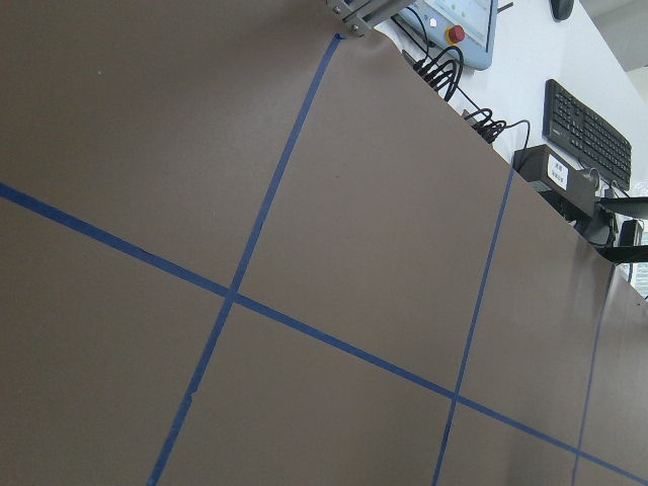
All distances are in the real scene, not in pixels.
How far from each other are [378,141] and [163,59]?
0.934ft

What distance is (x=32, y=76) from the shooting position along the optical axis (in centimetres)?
39.1

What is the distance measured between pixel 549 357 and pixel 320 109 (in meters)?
0.622

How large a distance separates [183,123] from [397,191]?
0.299 m

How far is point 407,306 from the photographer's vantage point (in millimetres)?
642

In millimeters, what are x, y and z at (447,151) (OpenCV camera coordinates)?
(185, -141, 706)

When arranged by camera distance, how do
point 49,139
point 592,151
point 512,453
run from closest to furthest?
1. point 49,139
2. point 512,453
3. point 592,151

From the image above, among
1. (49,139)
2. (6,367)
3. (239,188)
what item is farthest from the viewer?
(239,188)

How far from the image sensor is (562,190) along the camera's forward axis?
0.986 m

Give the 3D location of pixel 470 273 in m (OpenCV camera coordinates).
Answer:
(0.226, 0.045, 0.727)

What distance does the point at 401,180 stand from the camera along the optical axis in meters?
0.645

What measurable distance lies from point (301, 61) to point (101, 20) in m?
0.218

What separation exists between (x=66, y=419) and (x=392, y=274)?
400 mm

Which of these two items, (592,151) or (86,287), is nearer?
(86,287)

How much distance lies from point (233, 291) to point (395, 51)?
0.402 m

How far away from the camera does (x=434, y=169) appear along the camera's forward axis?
2.255 feet

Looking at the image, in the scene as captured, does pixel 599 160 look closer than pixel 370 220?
No

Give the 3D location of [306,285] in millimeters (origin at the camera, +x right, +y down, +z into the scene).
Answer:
(-21, 46, 544)

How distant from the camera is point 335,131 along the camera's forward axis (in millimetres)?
581

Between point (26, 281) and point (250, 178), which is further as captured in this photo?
point (250, 178)

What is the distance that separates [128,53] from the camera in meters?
0.437

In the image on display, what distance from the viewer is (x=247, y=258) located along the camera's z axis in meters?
0.501

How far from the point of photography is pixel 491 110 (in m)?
0.852
